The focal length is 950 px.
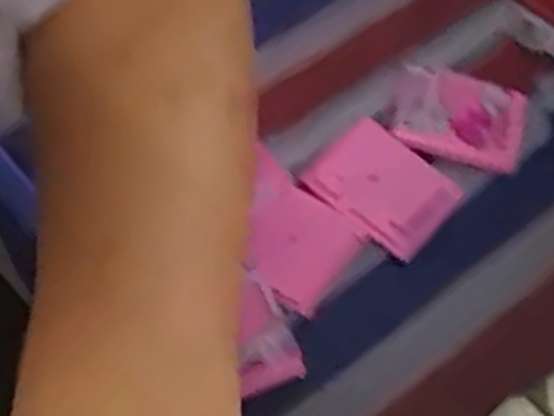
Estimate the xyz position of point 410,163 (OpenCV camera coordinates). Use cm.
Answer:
(16.4, -5.4, 116.1)

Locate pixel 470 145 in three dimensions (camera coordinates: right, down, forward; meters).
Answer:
(0.246, -0.078, 1.198)

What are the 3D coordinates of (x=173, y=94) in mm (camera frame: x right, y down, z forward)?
(-31, -35, 293)

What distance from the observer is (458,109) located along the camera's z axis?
123.0cm

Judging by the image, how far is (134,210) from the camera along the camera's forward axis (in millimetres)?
254

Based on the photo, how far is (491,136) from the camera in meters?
1.200

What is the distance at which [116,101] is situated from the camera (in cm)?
28.0

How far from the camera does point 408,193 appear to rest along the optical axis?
115.0 centimetres

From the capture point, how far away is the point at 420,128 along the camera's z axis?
4.064 feet

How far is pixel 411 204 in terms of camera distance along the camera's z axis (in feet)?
3.747

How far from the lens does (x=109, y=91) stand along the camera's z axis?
0.282 m

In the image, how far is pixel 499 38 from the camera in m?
1.306
